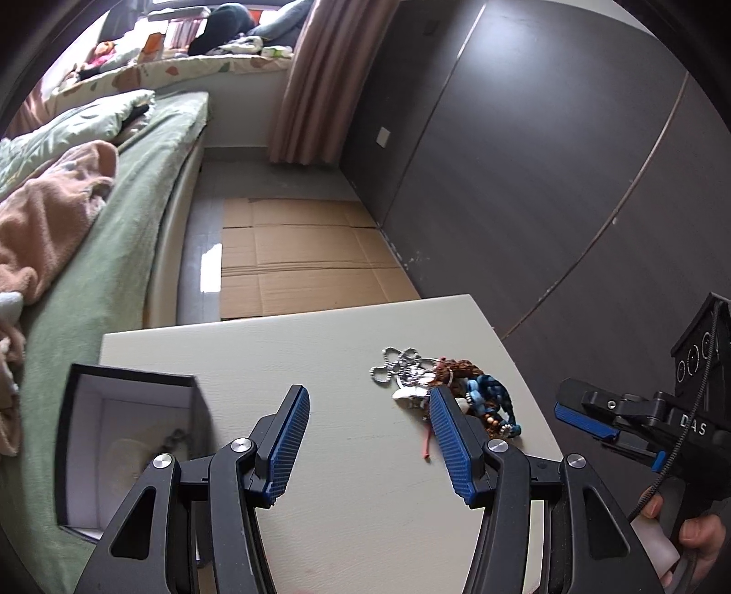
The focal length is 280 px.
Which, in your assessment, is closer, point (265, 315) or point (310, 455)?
point (310, 455)

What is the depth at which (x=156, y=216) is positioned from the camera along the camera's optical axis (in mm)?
390

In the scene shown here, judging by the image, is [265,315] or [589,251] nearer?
[589,251]

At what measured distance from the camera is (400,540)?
16.3 centimetres

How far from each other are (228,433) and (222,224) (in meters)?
1.00

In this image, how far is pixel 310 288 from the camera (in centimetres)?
88.8

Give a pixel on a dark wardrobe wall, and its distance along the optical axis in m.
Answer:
(548,160), 0.495 m

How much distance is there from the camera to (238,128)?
3.751 ft

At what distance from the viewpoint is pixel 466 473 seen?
69mm

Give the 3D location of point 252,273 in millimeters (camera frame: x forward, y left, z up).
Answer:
(851, 373, 144)

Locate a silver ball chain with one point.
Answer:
[402,363]

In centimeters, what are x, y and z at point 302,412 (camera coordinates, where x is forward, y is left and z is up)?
(10.1, 2.5, -3.6)

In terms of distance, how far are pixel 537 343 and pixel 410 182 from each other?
0.74m

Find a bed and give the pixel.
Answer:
(105,238)

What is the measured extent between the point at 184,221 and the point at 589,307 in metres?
1.11

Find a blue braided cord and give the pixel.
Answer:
[491, 392]

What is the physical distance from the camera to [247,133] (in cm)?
119.8

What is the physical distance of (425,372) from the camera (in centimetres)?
26.8

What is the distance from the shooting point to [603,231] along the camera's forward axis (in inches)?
16.55

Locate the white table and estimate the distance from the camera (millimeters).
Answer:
(319, 357), 245 millimeters

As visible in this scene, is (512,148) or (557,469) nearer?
(557,469)

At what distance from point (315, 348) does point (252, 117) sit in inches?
59.34

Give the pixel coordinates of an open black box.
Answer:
(133, 438)
